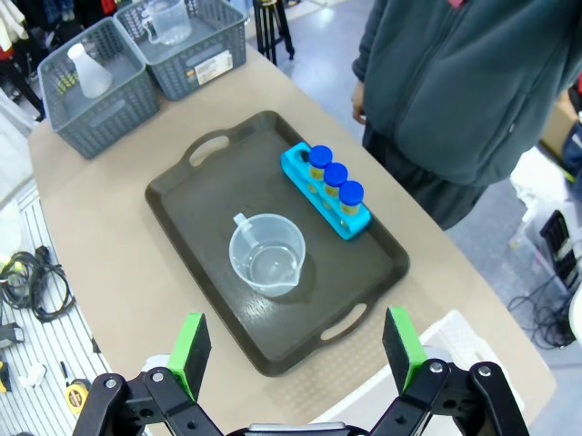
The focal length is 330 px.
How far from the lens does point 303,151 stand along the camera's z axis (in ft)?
1.733

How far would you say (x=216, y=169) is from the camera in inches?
22.88

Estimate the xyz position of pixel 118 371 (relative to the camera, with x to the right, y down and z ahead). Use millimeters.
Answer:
(-287, 246, 458)

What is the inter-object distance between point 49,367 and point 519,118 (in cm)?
103.6

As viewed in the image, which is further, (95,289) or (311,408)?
(95,289)

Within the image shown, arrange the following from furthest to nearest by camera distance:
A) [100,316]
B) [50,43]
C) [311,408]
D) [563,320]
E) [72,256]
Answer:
[50,43]
[563,320]
[72,256]
[100,316]
[311,408]

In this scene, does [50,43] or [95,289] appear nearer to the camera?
[95,289]

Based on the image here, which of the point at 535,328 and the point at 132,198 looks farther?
the point at 535,328

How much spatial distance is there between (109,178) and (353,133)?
1337 mm

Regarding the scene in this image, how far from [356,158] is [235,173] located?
0.717ft

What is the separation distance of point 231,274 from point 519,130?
49.5 cm

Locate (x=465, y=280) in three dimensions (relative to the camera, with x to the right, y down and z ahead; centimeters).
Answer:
(29.5, 9.5, 50.3)

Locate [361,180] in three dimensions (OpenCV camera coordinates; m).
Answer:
(0.123, -0.078, 0.572)

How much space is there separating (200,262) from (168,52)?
1.786 feet

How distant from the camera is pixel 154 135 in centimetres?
61.9

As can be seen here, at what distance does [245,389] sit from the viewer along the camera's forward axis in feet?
1.481

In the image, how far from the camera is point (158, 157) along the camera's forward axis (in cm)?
59.9

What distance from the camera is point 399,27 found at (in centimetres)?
44.1

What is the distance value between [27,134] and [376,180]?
2271 millimetres

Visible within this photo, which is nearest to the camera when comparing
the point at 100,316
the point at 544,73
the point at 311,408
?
the point at 544,73

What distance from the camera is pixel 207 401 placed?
17.49 inches

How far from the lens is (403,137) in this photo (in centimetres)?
54.0

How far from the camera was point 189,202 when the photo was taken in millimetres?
559
